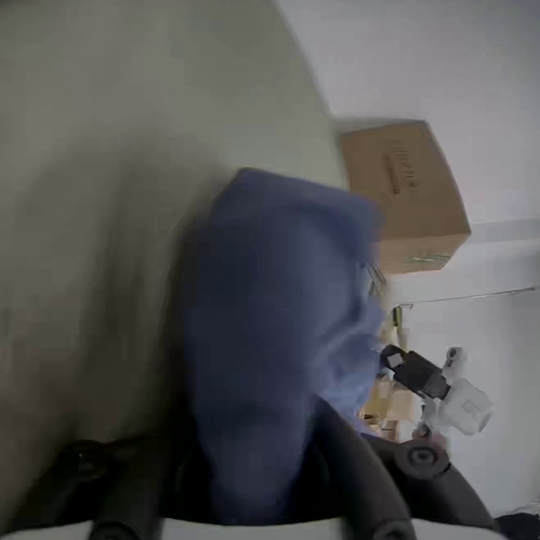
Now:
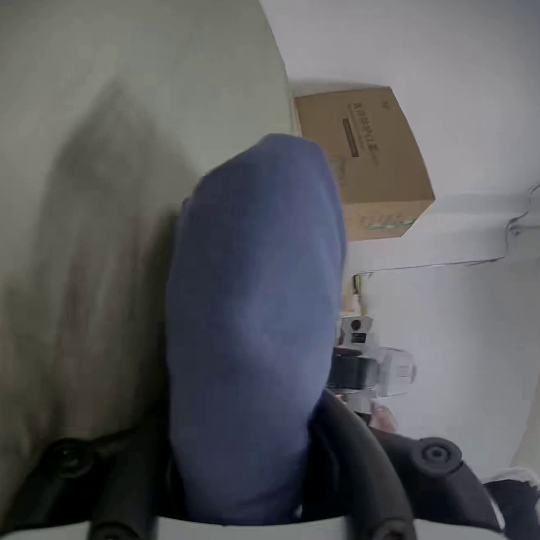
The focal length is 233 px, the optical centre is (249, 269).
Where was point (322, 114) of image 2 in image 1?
[364, 151]
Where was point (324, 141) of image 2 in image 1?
[366, 178]
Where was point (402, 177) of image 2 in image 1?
[439, 211]
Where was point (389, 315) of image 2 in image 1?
[429, 347]
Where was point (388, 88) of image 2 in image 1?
[423, 121]
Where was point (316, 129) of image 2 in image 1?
[359, 167]
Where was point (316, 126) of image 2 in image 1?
[359, 163]
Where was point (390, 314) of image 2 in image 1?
[429, 346]
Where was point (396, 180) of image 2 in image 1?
[434, 214]
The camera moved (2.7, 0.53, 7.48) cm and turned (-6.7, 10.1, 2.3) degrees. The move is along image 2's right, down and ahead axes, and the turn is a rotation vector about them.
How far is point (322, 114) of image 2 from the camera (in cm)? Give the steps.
In image 1: (364, 151)
Lens distortion: too large to triangulate
Estimated depth ≈ 84.5 cm
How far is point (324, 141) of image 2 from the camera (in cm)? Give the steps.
In image 1: (366, 178)
Lens distortion: too large to triangulate
Estimated depth ≈ 82.7 cm
